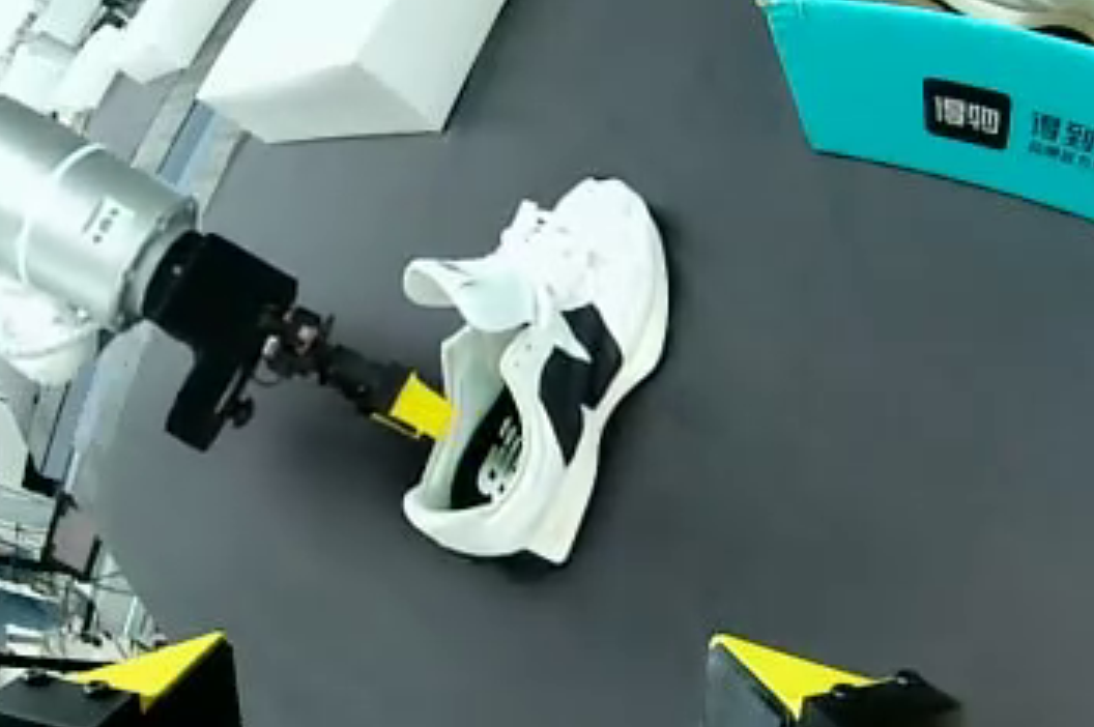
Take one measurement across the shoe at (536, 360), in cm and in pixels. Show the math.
Actual span ≈ 24.2 cm
Edge pixels: (536, 209), (536, 554)
Span in pixels = 554 - 209 = 345 px
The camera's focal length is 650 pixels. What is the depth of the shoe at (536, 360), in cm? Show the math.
Distance from the camera = focal length · actual span / span in pixels = 650 · 24.2 / 345 = 45.6 cm
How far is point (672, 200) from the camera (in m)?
0.476
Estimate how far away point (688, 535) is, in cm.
40.8
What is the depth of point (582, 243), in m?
0.438
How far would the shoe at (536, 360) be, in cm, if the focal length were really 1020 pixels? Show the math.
Distance from the camera = focal length · actual span / span in pixels = 1020 · 24.2 / 345 = 71.5 cm
